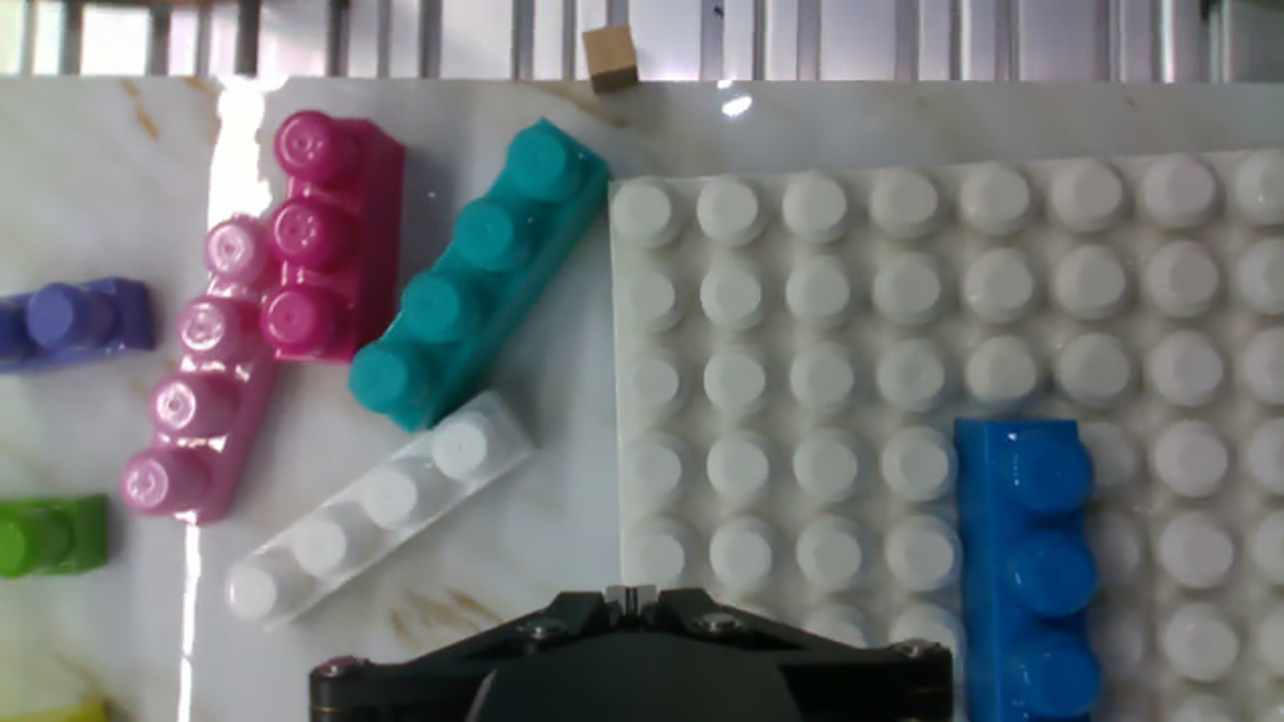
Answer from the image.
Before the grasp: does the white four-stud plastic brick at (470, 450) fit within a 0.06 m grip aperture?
yes
